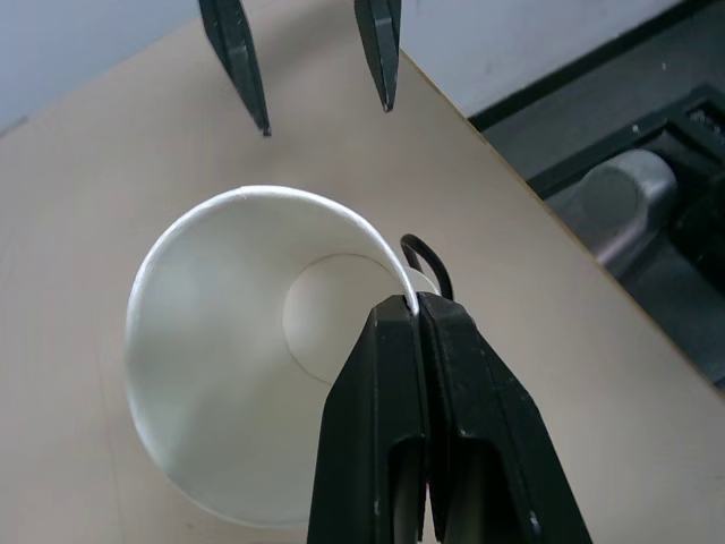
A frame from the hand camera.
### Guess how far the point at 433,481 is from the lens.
0.067 meters

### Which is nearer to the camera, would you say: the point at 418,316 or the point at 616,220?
the point at 418,316

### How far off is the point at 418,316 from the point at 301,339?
0.083 meters

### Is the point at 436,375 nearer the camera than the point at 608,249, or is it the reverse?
the point at 436,375

